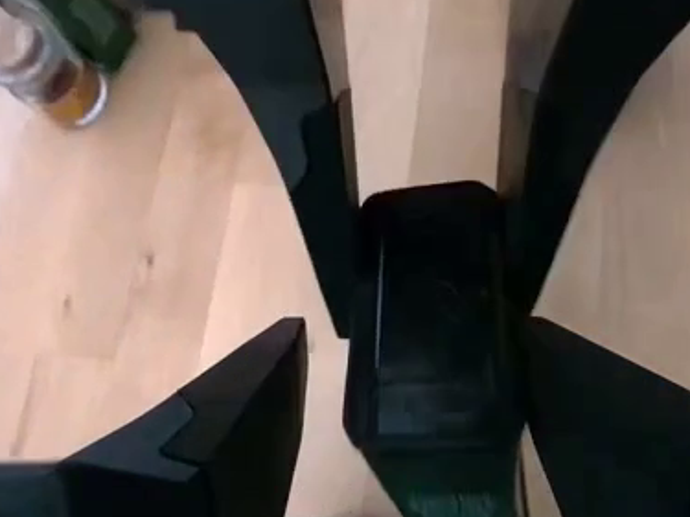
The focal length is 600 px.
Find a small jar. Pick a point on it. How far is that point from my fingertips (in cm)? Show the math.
Where the fingertips would meet: at (407, 353), depth ≈ 11.0 cm
Small jar: at (39, 68), depth ≈ 30.9 cm
Forward = object depth - fingertip depth = 30.9 - 11.0 = 19.9 cm
Right of the fingertips ≈ -17.4 cm
Down from the fingertips ≈ -11.3 cm
Straight-line distance = √(forward² + right² + down²) = √(19.9² + (-17.4)² + (-11.3)²) = 28.7 cm
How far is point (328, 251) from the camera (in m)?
0.117
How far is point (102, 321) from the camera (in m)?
0.313
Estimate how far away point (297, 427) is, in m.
0.098
